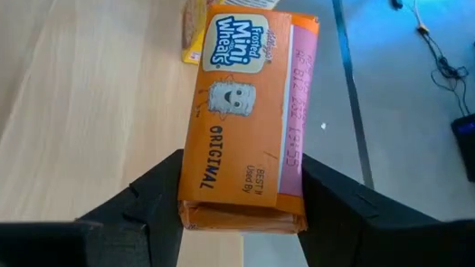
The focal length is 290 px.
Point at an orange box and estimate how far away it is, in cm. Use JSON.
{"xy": [240, 183], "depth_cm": 8.0}
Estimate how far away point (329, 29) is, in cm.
211.6
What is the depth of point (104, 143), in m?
0.23
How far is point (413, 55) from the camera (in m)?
2.41
